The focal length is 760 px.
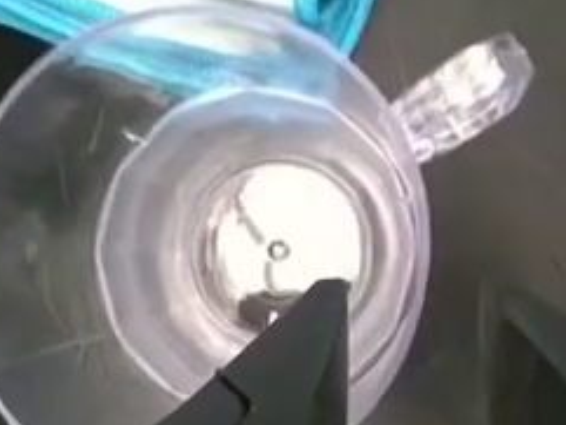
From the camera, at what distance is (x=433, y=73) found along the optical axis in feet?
0.626

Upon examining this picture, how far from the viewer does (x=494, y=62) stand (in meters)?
0.188

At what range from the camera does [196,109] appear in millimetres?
174

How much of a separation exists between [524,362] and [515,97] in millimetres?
118

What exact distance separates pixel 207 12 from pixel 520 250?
3.72 inches

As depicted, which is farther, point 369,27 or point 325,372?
point 369,27

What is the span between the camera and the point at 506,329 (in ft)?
0.297

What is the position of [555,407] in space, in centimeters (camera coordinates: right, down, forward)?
(2.8, 2.0, 7.5)

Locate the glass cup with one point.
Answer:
[196,259]

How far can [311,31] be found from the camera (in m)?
0.176

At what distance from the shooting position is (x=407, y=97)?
191 mm

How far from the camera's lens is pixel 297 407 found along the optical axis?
69 mm

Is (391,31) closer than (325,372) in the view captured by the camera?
No

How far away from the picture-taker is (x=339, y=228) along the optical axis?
0.180 m

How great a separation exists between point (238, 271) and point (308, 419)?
113 mm

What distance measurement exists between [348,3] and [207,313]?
8.3cm

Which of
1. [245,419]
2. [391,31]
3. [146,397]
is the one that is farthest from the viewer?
[391,31]

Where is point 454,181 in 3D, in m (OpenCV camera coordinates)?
(0.043, -0.008, 0.188)
